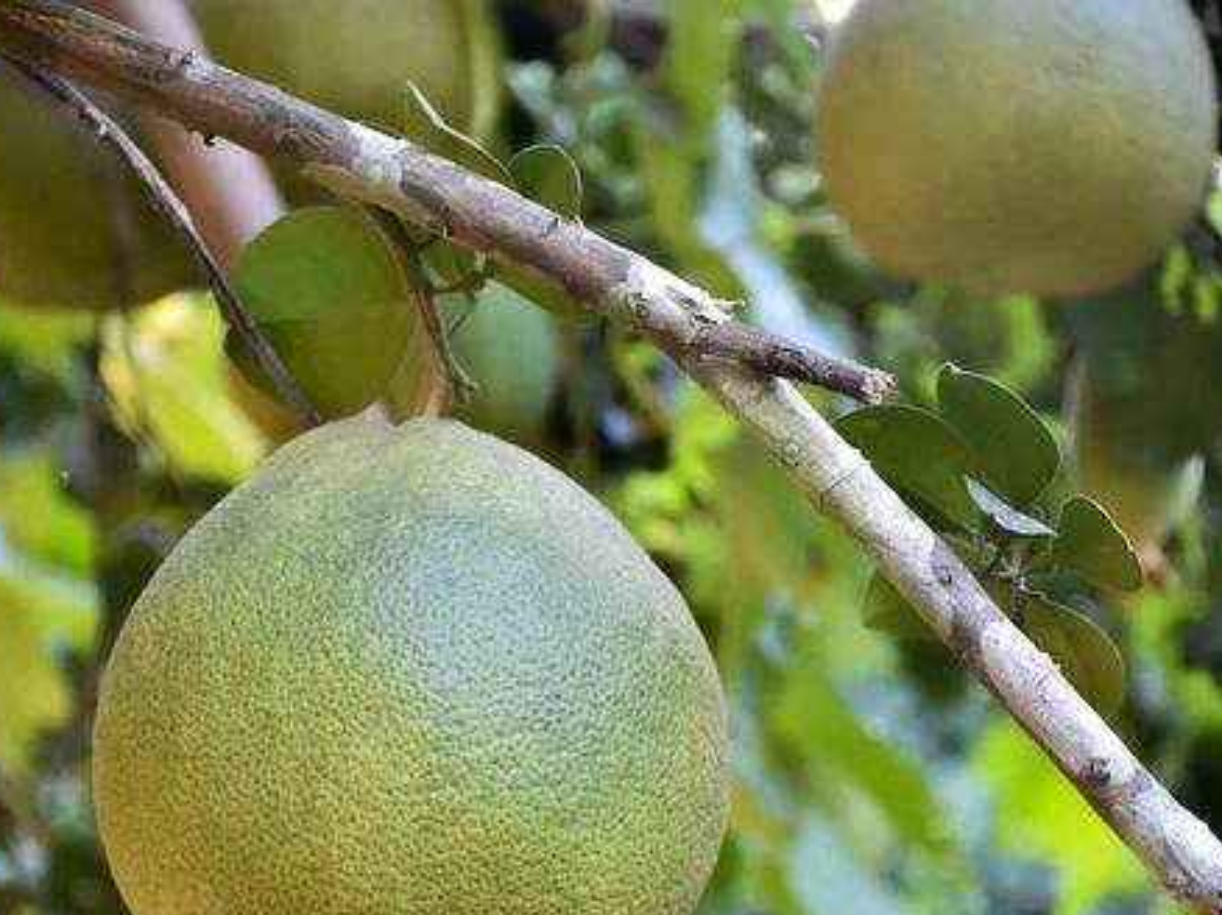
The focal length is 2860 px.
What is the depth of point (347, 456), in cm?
68.2
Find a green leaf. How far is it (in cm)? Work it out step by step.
Pixel: (325, 308)
Edge pixels: (291, 213), (358, 408)
Size in pixels = √((358 − 291)² + (408 − 213)²) = 206 px
True size ≈ 5.1 cm
Distance from the camera = focal length × true size ÷ size in pixels = 2860 × 5.1 ÷ 206 = 70.8 cm
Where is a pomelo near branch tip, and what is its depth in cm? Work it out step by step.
Pixel: (408, 740)
Edge pixels: (96, 735), (726, 746)
Size in pixels = √((726 − 96)² + (746 − 735)²) = 630 px
True size ≈ 14.1 cm
Distance from the camera = focal length × true size ÷ size in pixels = 2860 × 14.1 ÷ 630 = 64.0 cm
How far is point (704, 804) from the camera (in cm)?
66.4
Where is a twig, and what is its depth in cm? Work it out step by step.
Pixel: (182, 230)
Edge pixels: (18, 59), (319, 425)
Size in pixels = √((319 − 18)² + (425 − 59)²) = 474 px
True size ≈ 11.5 cm
Distance from the camera = focal length × true size ÷ size in pixels = 2860 × 11.5 ÷ 474 = 69.4 cm
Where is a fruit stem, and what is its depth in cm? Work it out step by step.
Pixel: (422, 316)
Edge pixels: (386, 210), (458, 403)
Size in pixels = √((458 − 386)² + (403 − 210)²) = 206 px
True size ≈ 5.0 cm
Distance from the camera = focal length × true size ÷ size in pixels = 2860 × 5.0 ÷ 206 = 69.4 cm
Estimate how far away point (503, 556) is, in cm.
65.6
